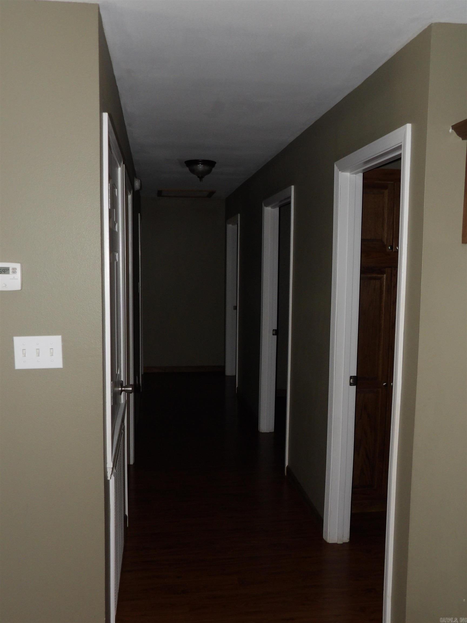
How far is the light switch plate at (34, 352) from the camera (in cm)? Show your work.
Edges: (14, 352), (62, 352)
Physical size ≈ 16.7 cm
Size in pixels = 62 - 14 = 48 px
Focal length ≈ 500 px
Depth = focal length · physical size / size in pixels = 500 · 16.7 / 48 = 174.0 cm
